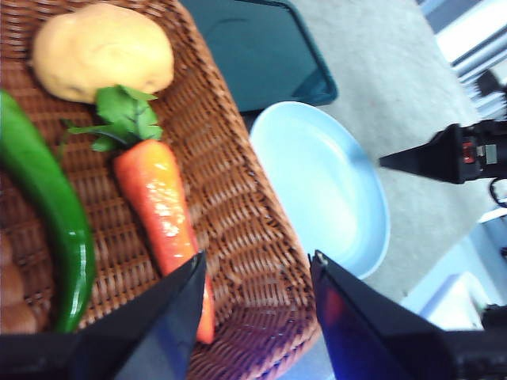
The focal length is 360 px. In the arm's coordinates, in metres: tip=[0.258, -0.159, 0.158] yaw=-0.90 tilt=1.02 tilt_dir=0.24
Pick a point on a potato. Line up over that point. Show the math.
Potato: pixel (101, 48)
Spot straight below the gripper: (137, 324)
Error right in the picture ~ -0.069 m
Error up in the picture ~ 0.150 m
Picture right, in the arm's axes = (cos(yaw), sin(yaw)) = (cos(-0.90), sin(-0.90)) = (0.622, -0.783)
Picture up, in the arm's axes = (-sin(yaw), cos(yaw)) = (0.783, 0.622)
Move = error right * picture right + error up * picture up = -0.069 * (0.622, -0.783) + 0.150 * (0.783, 0.622) = (0.075, 0.147) m
Goal = tip + move = (0.258, -0.159) + (0.075, 0.147) = (0.333, -0.012) m
Distance to move = sqrt(0.075**2 + 0.147**2) = 0.165 m
Lined up already (within 0.02 m)? 0.165 >= 0.02, so no
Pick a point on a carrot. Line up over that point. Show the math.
Carrot: pixel (162, 218)
Spot straight below the gripper: (137, 324)
Error right in the picture ~ -0.005 m, ignoring height (the point only appears right of the landing spot because of the viewpoint)
Error up in the picture ~ 0.060 m
Picture right, in the arm's axes = (cos(yaw), sin(yaw)) = (cos(-0.90), sin(-0.90)) = (0.622, -0.783)
Picture up, in the arm's axes = (-sin(yaw), cos(yaw)) = (0.783, 0.622)
Move = error right * picture right + error up * picture up = -0.005 * (0.622, -0.783) + 0.060 * (0.783, 0.622) = (0.044, 0.041) m
Goal = tip + move = (0.258, -0.159) + (0.044, 0.041) = (0.302, -0.118) m
Distance to move = sqrt(0.044**2 + 0.041**2) = 0.060 m
Lined up already (within 0.02 m)? 0.060 >= 0.02, so no
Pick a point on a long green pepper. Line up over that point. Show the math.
Long green pepper: pixel (47, 206)
Spot straight below the gripper: (137, 324)
Error right in the picture ~ -0.070 m
Error up in the picture ~ 0.052 m
Picture right, in the arm's axes = (cos(yaw), sin(yaw)) = (cos(-0.90), sin(-0.90)) = (0.622, -0.783)
Picture up, in the arm's axes = (-sin(yaw), cos(yaw)) = (0.783, 0.622)
Move = error right * picture right + error up * picture up = -0.070 * (0.622, -0.783) + 0.052 * (0.783, 0.622) = (-0.003, 0.087) m
Goal = tip + move = (0.258, -0.159) + (-0.003, 0.087) = (0.255, -0.072) m
Distance to move = sqrt((-0.003)**2 + 0.087**2) = 0.087 m
Lined up already (within 0.02 m)? 0.087 >= 0.02, so no
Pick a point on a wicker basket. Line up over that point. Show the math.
Wicker basket: pixel (238, 229)
Spot straight below the gripper: (137, 324)
Error right in the picture ~ 0.057 m
Error up in the picture ~ 0.070 m
Picture right, in the arm's axes = (cos(yaw), sin(yaw)) = (cos(-0.90), sin(-0.90)) = (0.622, -0.783)
Picture up, in the arm's axes = (-sin(yaw), cos(yaw)) = (0.783, 0.622)
Move = error right * picture right + error up * picture up = 0.057 * (0.622, -0.783) + 0.070 * (0.783, 0.622) = (0.090, -0.001) m
Goal = tip + move = (0.258, -0.159) + (0.090, -0.001) = (0.348, -0.160) m
Distance to move = sqrt(0.090**2 + (-0.001)**2) = 0.090 m
Lined up already (within 0.02 m)? 0.090 >= 0.02, so no
